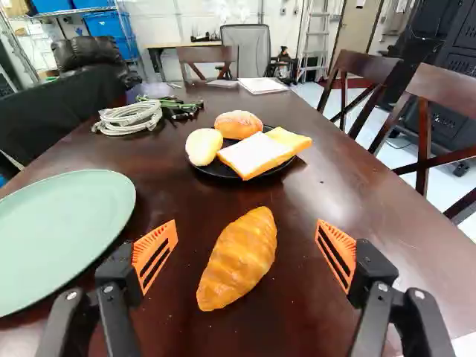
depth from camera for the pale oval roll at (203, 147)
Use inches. 13.7 inches
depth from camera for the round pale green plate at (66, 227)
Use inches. 10.1 inches
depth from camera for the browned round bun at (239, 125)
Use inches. 15.8 inches
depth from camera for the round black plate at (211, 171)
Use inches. 13.7 inches
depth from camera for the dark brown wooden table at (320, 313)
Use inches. 7.1 inches
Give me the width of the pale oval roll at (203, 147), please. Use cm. 7.3 centimetres
